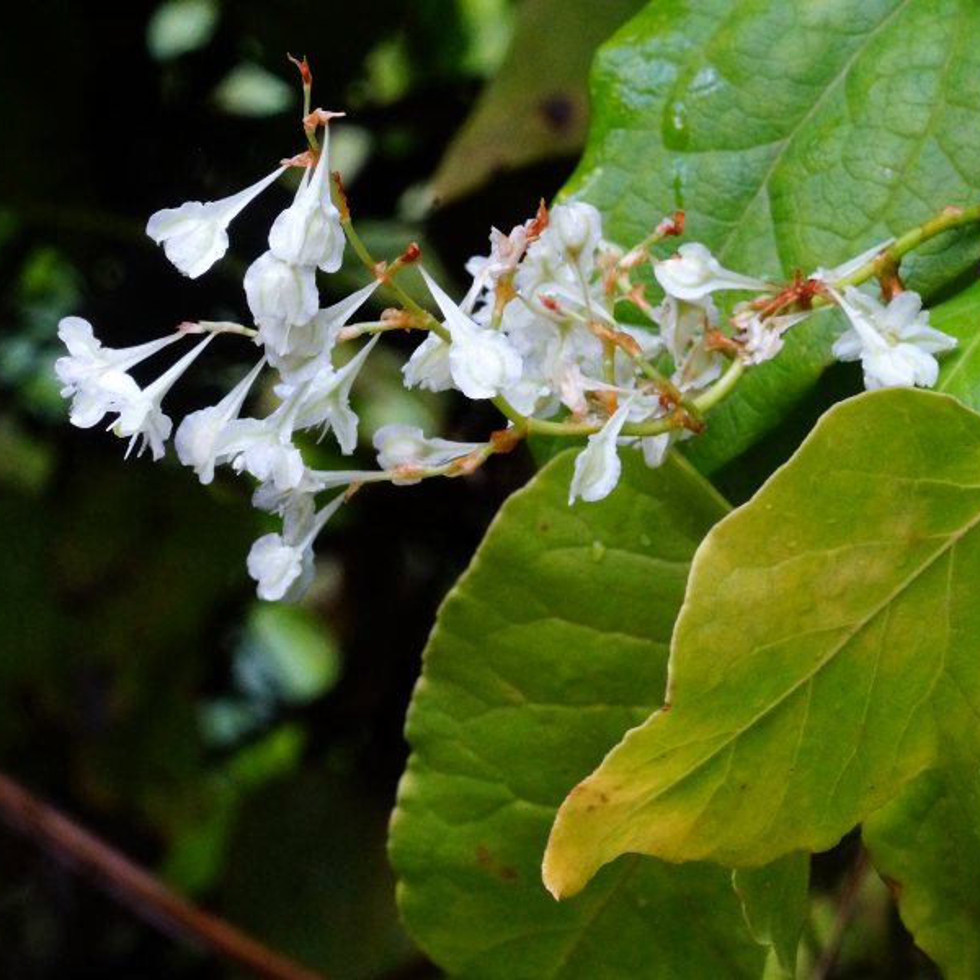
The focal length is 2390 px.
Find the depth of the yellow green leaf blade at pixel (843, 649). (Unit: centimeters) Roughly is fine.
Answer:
18 cm
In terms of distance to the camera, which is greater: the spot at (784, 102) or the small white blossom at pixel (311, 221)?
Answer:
The spot at (784, 102)
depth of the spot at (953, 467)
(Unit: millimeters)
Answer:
178 mm
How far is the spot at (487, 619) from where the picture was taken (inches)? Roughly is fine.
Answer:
8 in
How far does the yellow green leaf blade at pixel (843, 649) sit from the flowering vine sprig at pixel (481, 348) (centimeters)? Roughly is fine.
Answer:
4 cm
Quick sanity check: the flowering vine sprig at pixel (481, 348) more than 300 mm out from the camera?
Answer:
Nope
